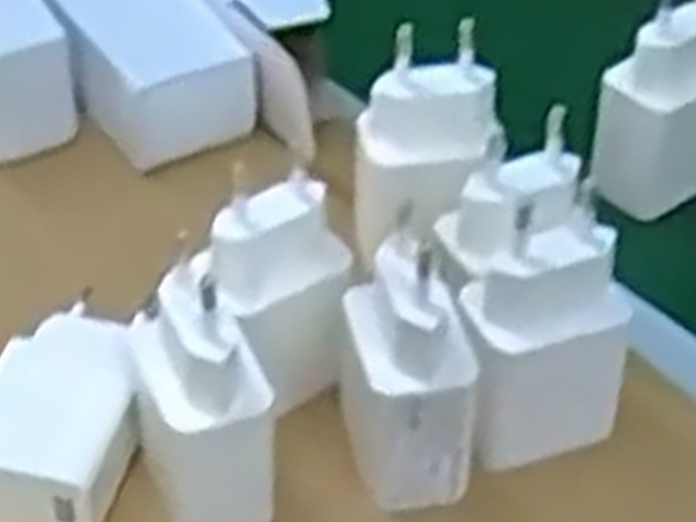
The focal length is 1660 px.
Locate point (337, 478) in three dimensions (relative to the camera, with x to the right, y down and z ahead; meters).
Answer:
(-0.003, 0.057, 0.439)

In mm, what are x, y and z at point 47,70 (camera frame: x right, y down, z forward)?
(-96, -61, 523)

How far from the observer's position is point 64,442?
1.357 ft

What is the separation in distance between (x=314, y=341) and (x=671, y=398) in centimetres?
9.3

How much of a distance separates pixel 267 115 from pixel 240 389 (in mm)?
146

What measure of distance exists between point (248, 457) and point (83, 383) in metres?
0.048

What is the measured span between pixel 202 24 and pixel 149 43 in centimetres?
1.9

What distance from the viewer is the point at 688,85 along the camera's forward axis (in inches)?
20.54

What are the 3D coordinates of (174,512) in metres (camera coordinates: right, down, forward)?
(-0.045, 0.065, 0.428)

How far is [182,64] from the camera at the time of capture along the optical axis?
519mm

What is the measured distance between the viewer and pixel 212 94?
1.726 feet

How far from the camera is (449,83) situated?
465 mm

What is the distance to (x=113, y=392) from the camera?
1.399 ft

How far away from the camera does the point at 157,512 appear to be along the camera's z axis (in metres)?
0.428

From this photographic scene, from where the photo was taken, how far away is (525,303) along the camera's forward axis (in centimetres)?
41.8

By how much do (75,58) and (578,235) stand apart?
19.0 cm

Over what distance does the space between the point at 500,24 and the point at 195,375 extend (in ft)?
1.652

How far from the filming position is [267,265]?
0.430 meters
